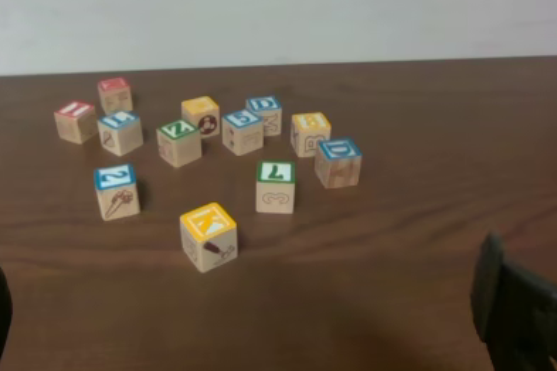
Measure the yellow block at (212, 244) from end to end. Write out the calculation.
Actual span ≈ 4.2 cm
Opposite edges: (198, 209), (221, 265)
Apparent span = √((221 - 198)² + (265 - 209)²) = 61 px
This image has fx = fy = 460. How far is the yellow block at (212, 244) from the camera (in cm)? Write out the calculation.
Depth = focal length · actual span / apparent span = 460 · 4.2 / 61 = 31.7 cm
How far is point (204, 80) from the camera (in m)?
0.58
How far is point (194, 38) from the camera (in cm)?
59.9
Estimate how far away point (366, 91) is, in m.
0.55
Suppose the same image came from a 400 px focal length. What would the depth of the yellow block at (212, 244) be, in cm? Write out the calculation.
Depth = focal length · actual span / apparent span = 400 · 4.2 / 61 = 27.5 cm
